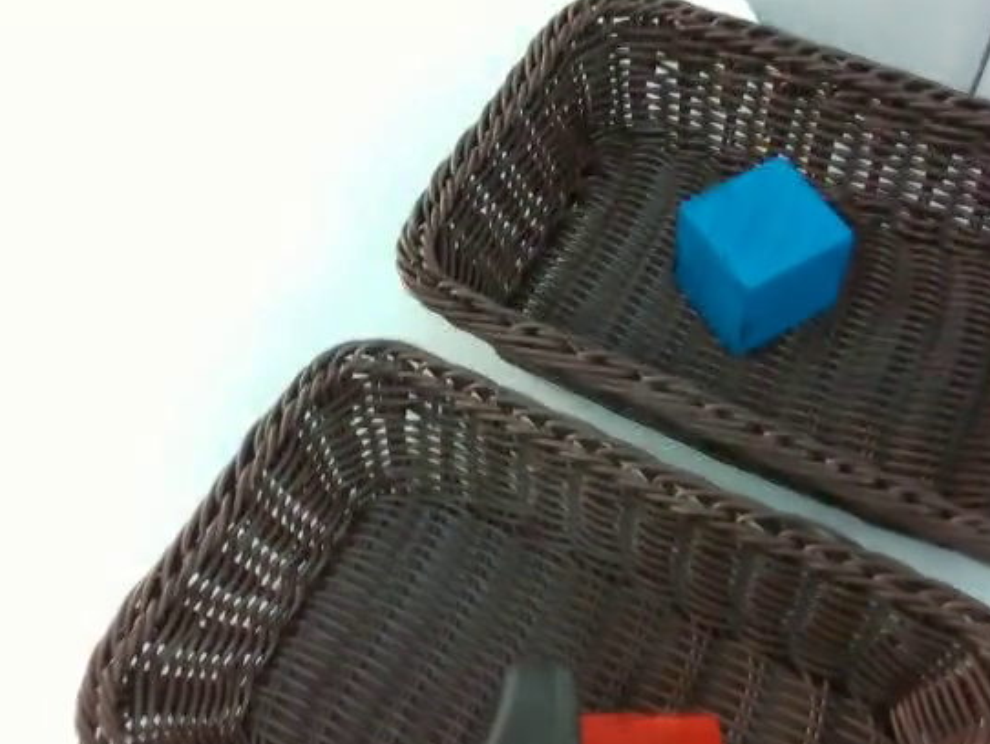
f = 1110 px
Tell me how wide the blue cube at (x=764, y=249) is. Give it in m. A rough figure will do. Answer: 0.07 metres
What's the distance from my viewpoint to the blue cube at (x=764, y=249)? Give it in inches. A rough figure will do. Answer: 17 inches
